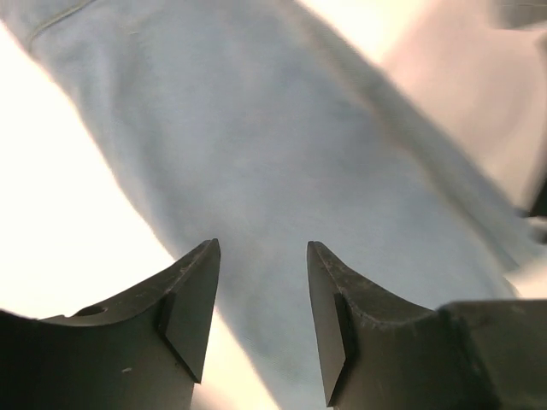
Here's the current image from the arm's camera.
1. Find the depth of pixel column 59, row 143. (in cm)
Around 27.1cm.
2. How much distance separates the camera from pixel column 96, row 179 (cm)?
Around 27.5cm.
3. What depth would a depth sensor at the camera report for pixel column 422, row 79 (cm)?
Around 26.7cm.
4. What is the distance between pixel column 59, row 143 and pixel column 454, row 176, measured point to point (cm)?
Around 32.6cm.
